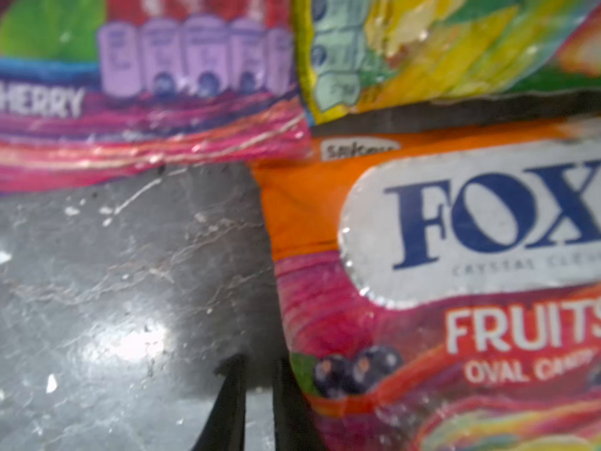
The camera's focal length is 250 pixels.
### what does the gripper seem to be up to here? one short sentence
it looks like it's moving in to pick up or sort the packets.

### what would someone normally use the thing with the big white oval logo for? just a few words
holding sweets to eat

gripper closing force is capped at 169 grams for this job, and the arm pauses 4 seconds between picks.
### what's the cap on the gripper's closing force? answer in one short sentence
the closing force is capped at 169 grams.

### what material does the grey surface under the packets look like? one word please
marble

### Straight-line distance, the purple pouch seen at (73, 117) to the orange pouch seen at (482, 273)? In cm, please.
10.2

